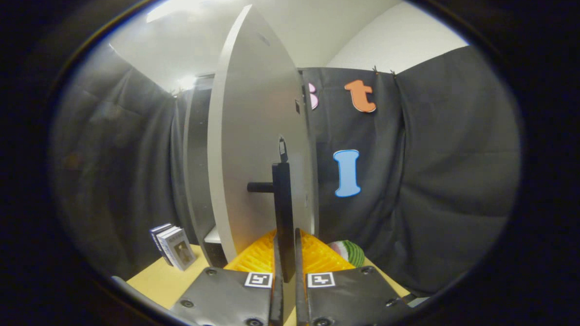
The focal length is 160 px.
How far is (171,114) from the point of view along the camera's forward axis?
3.199 feet

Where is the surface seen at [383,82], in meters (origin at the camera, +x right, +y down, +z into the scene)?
(0.657, -0.664, 0.856)

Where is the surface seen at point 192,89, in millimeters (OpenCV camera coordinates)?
(-320, -278, 400)

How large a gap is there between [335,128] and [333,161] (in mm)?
226

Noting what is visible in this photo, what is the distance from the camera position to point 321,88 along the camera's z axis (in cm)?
91.7

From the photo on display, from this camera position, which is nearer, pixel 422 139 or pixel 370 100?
pixel 422 139

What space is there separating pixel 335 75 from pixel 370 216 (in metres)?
1.124

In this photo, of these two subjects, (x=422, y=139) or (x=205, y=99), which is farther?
(x=422, y=139)

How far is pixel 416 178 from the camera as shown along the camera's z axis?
0.763 meters

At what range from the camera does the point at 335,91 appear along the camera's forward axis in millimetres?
909

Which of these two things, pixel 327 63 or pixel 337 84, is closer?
pixel 337 84

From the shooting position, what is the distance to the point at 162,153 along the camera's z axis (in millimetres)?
876

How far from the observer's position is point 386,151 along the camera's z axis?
86.4 centimetres

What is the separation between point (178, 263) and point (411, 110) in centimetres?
166.3

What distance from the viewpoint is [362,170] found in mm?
913

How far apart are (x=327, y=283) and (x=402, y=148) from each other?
1095mm

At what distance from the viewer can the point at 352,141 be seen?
0.907 m

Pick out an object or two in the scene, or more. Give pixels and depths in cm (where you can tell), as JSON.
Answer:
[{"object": "pale wooden table", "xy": [158, 281]}, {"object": "cabinet", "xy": [196, 170], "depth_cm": 44.4}, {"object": "yellow ribbed tray", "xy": [254, 259], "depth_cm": 9.1}]
